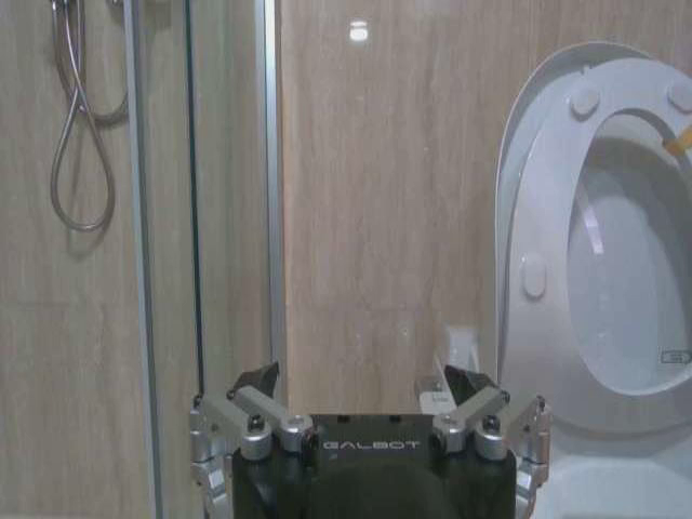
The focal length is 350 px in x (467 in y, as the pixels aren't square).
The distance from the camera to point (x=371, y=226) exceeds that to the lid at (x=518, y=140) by 30.8 centimetres.
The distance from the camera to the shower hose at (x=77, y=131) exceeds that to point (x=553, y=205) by 35.2 centimetres.
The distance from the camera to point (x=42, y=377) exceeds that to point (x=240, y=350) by 20.7 centimetres.
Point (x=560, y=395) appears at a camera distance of 48.3 centimetres.
